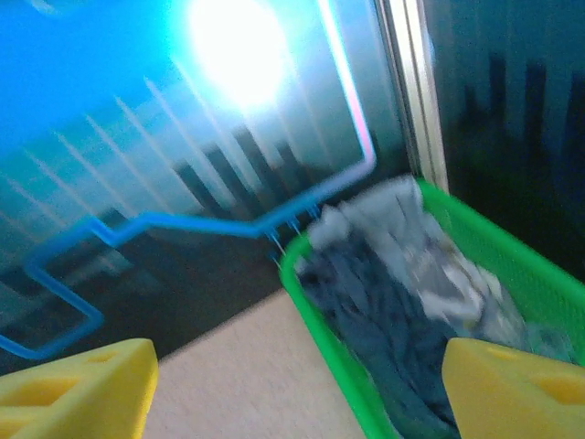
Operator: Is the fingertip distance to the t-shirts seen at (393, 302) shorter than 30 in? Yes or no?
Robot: yes
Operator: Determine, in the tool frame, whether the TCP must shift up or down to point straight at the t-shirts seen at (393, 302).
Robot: down
